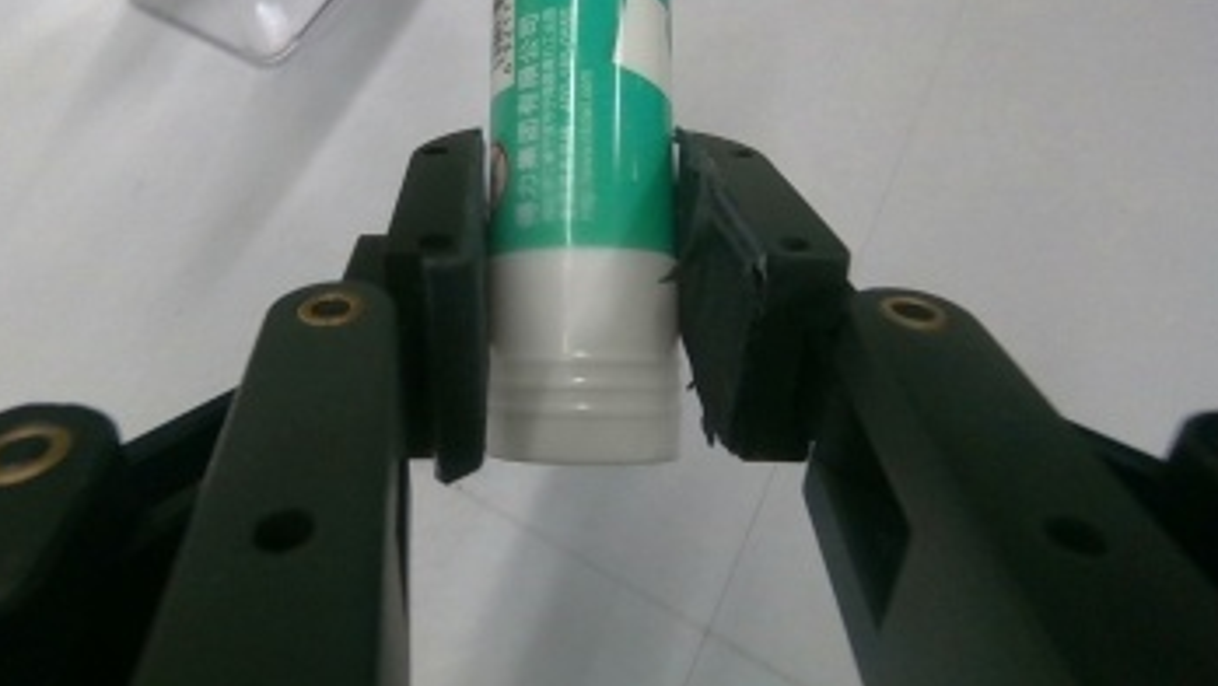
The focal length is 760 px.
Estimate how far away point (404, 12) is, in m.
0.224
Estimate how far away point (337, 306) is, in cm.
7.8
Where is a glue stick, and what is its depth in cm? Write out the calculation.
Location: (582, 393)
Edges: (495, 155), (670, 155)
Apparent size = 670 − 495 = 175 px
True size ≈ 2.1 cm
Distance from the camera = focal length × true size / apparent size = 760 × 2.1 / 175 = 9.1 cm
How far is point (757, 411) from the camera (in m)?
0.081
